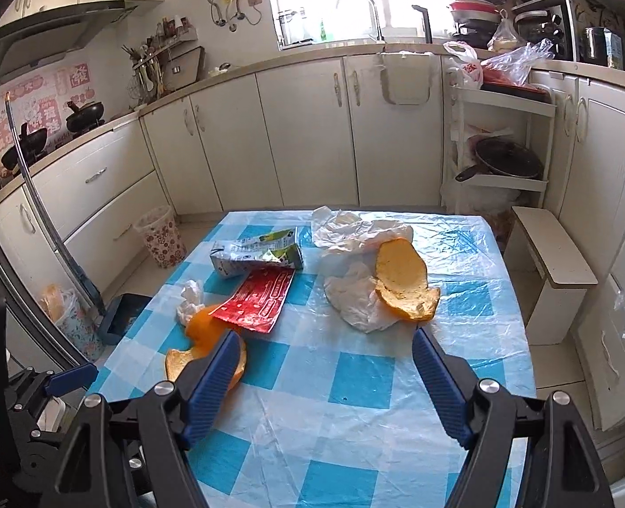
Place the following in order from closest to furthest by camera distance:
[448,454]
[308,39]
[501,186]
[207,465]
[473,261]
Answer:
1. [448,454]
2. [207,465]
3. [473,261]
4. [501,186]
5. [308,39]

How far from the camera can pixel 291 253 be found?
0.355 metres

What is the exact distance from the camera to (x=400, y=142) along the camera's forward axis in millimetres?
979

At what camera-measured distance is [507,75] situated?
0.554 m

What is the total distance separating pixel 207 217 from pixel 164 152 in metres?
0.463

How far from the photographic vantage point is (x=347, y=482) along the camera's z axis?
153 mm

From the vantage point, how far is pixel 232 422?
0.210 m

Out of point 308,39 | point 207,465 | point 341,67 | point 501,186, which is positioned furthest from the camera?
point 308,39

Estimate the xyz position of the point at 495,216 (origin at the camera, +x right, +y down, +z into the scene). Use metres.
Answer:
(0.674, -0.146, 0.840)

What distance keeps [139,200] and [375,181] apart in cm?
122.0

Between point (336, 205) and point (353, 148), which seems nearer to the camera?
point (353, 148)

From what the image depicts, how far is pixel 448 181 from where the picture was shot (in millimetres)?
945

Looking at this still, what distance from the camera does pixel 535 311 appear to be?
0.523 metres

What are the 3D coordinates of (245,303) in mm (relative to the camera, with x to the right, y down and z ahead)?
(-79, 57, 310)

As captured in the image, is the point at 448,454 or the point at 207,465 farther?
the point at 207,465

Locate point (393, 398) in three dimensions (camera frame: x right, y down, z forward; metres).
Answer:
(0.070, 0.127, 0.208)

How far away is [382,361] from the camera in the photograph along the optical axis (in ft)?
0.794

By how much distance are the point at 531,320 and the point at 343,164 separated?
91.9cm

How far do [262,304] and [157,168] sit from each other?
145.2cm

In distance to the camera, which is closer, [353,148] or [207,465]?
[207,465]

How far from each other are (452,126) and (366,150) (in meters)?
0.365

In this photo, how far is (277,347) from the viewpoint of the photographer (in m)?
0.276

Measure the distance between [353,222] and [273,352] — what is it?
240mm
